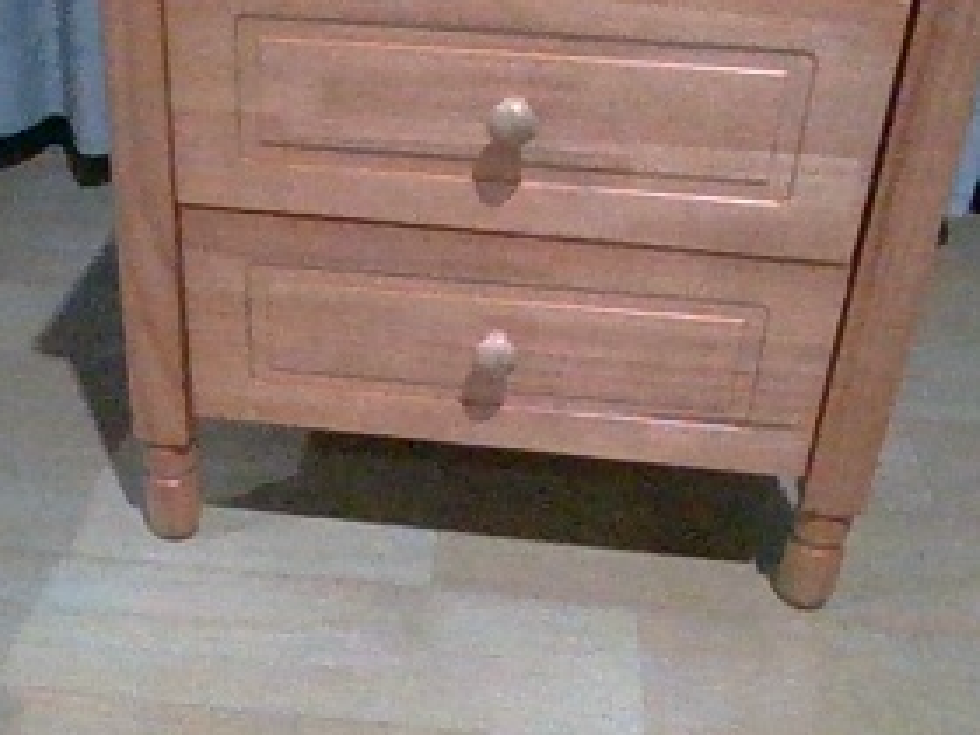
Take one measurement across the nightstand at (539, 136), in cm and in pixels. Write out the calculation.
True span ≈ 42.6 cm
Endpoints: (118, 121), (957, 152)
Apparent span = √((957 − 118)² + (152 − 121)²) = 840 px
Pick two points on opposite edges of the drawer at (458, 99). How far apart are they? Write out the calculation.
True span ≈ 35.9 cm
Endpoints: (172, 83), (881, 125)
Apparent span = √((881 − 172)² + (125 − 83)²) = 710 px
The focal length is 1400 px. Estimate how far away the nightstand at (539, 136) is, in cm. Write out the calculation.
Distance from the camera = focal length × true span / apparent span = 1400 × 42.6 / 840 = 71.0 cm
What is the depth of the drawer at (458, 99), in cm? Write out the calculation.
Distance from the camera = focal length × true span / apparent span = 1400 × 35.9 / 710 = 70.8 cm
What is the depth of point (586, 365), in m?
0.777
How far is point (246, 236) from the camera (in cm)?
77.2
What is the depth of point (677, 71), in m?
0.687
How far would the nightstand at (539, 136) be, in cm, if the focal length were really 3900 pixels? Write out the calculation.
Distance from the camera = focal length × true span / apparent span = 3900 × 42.6 / 840 = 197.8 cm
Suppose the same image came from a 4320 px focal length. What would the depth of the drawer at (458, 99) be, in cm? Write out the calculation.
Distance from the camera = focal length × true span / apparent span = 4320 × 35.9 / 710 = 218.4 cm
